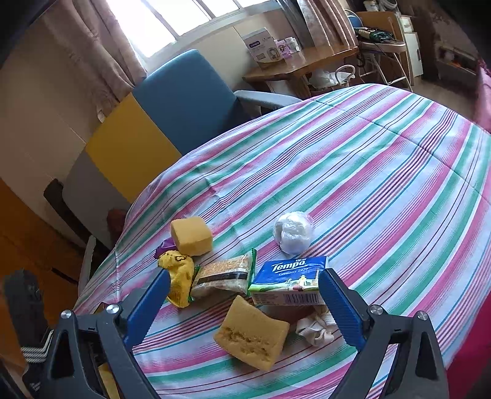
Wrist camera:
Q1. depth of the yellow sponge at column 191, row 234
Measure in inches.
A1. 10.4 in

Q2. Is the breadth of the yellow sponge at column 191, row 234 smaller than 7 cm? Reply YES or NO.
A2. YES

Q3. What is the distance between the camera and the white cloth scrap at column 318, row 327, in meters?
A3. 0.137 m

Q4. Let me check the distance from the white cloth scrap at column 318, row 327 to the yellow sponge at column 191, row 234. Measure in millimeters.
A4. 203 mm

